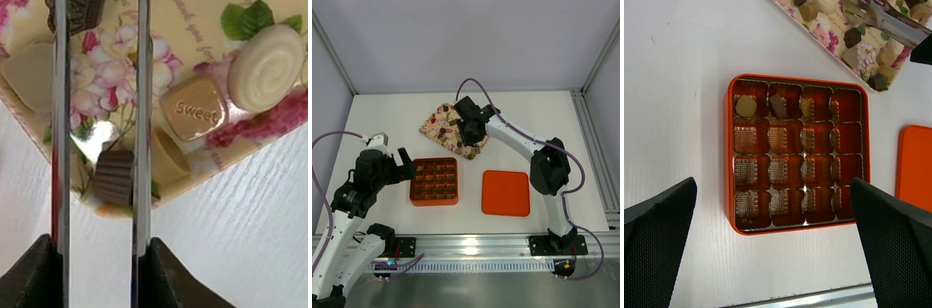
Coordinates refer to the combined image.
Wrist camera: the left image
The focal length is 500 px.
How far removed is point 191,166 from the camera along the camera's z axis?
22.9cm

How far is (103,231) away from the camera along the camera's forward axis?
0.25m

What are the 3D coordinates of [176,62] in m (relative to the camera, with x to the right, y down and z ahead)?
(0.009, -0.039, 0.220)

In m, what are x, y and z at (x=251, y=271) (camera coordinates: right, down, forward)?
(0.050, 0.061, 0.259)

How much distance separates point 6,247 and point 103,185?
0.07 metres

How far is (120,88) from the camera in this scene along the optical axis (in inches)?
8.78

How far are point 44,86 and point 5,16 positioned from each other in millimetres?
35

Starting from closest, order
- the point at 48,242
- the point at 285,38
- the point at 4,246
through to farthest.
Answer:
the point at 48,242
the point at 285,38
the point at 4,246

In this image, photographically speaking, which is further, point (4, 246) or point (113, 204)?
point (4, 246)

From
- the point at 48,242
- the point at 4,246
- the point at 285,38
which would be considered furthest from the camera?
the point at 4,246

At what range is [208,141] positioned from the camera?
0.23 metres

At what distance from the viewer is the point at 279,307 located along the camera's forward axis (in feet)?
0.88

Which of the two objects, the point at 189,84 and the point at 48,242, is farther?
the point at 189,84

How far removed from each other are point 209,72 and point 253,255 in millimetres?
97

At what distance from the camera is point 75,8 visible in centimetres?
19.7

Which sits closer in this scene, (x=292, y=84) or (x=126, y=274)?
(x=292, y=84)

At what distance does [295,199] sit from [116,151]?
0.09m

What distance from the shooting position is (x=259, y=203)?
24.6 centimetres

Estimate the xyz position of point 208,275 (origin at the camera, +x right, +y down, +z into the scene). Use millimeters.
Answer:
(28, 64, 259)

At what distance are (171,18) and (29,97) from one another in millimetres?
68

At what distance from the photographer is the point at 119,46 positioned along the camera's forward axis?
0.22 meters

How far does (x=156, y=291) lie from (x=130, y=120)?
0.13m

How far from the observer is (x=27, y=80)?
0.683 feet
